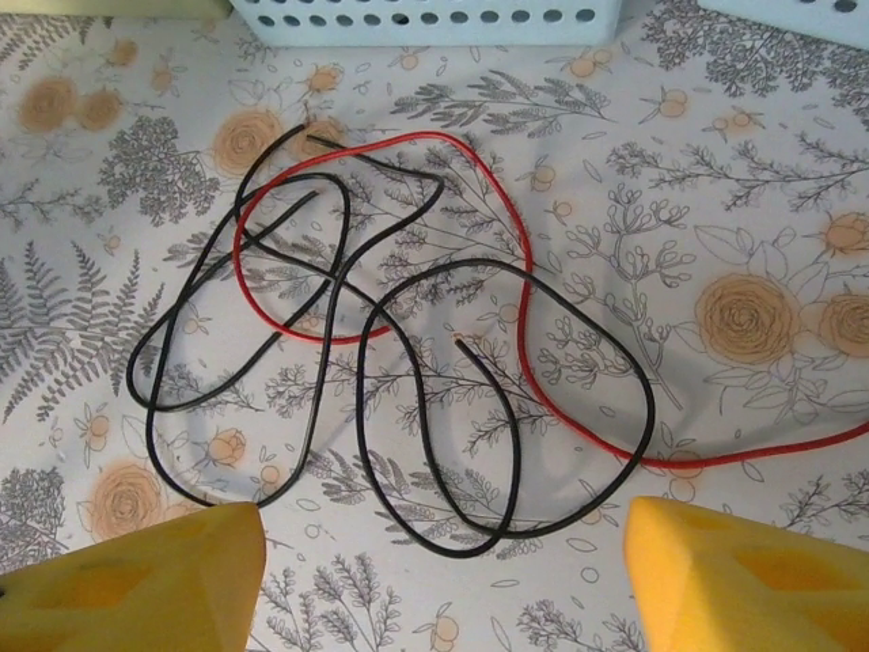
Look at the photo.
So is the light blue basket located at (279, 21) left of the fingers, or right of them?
left

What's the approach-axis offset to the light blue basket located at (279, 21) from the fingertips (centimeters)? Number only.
24.3

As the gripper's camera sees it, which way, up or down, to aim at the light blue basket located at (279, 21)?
up

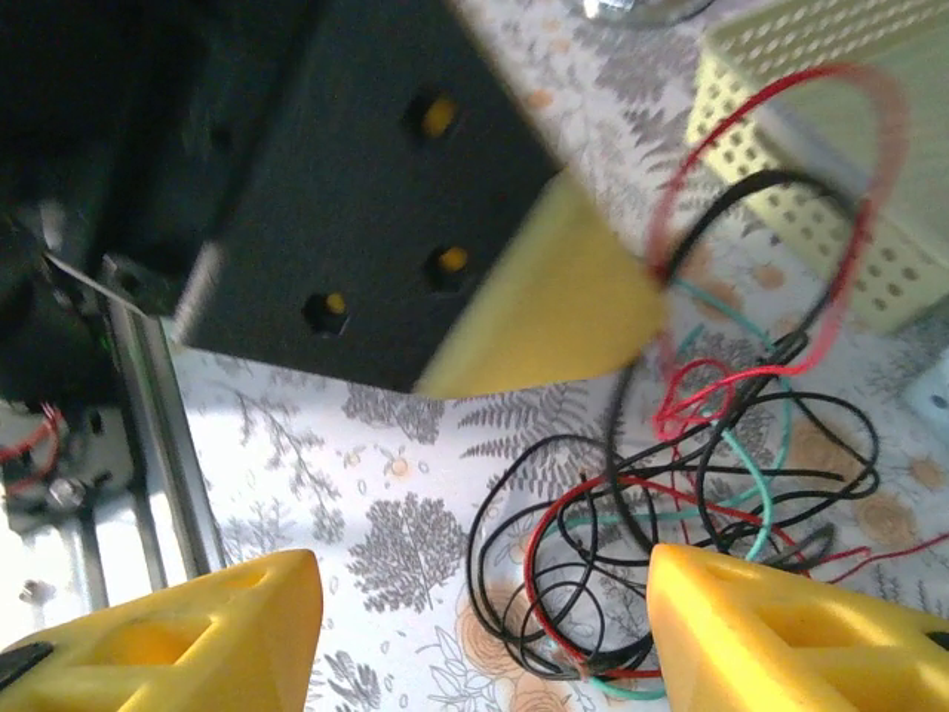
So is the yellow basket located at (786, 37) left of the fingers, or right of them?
right

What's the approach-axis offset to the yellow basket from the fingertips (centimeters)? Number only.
36.6

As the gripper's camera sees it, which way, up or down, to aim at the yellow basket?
up

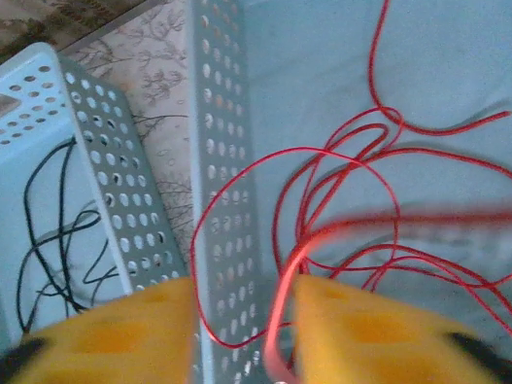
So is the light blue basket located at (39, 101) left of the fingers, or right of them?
left

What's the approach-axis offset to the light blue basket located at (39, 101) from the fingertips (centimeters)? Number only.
21.9

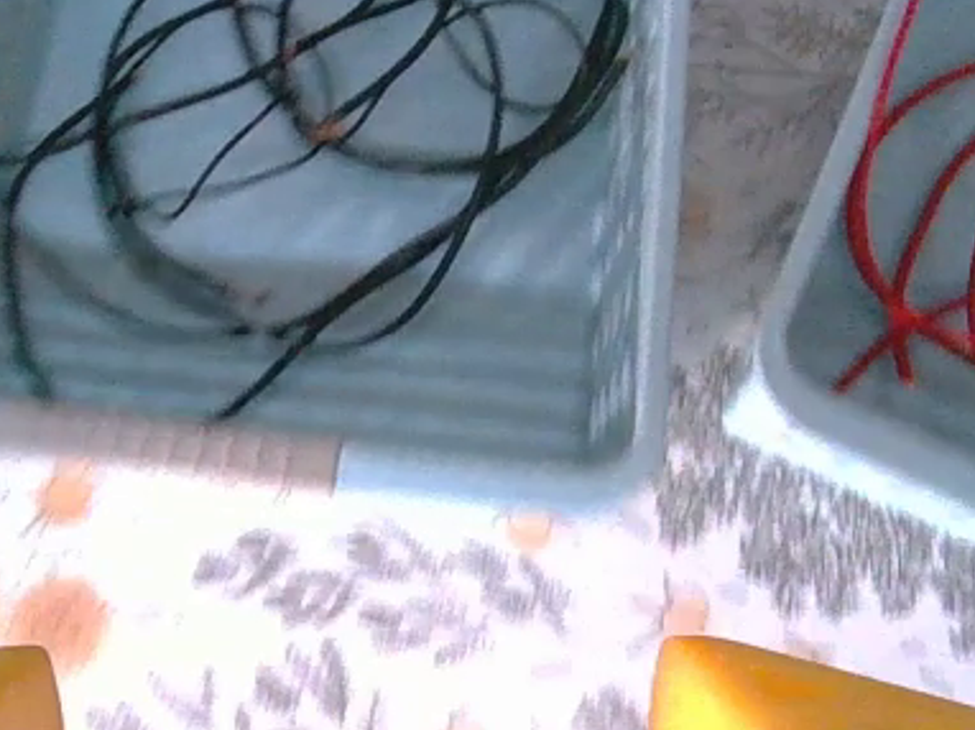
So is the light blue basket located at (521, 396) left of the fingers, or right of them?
right

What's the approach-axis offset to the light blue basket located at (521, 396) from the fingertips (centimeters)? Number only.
18.0

